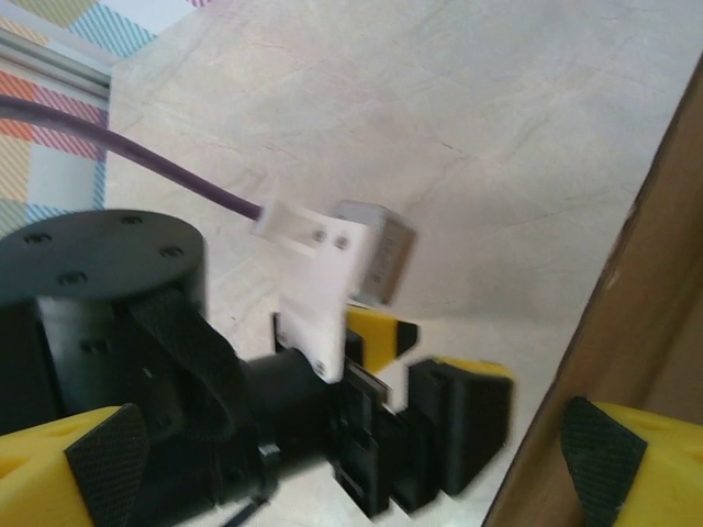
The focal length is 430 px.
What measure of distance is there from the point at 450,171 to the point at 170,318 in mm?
249

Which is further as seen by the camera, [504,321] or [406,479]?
[504,321]

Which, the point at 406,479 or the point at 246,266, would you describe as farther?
the point at 246,266

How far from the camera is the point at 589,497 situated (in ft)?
0.277

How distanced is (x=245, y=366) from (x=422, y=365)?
0.078 metres

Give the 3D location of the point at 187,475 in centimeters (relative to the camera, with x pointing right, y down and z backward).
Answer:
(-5.8, 7.7, -15.5)

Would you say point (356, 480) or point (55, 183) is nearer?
point (356, 480)

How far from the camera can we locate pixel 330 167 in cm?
38.1

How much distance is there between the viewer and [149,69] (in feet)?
1.885

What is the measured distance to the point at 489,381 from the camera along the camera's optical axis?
0.183 meters

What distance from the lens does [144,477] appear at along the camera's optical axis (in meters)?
0.147

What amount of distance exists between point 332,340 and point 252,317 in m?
0.252

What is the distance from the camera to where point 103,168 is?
2.189ft

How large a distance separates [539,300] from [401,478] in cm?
15.1

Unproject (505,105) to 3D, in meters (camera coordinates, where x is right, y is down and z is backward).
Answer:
(0.111, -0.110, -0.298)

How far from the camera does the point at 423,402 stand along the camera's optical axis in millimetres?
181

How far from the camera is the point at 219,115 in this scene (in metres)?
0.479
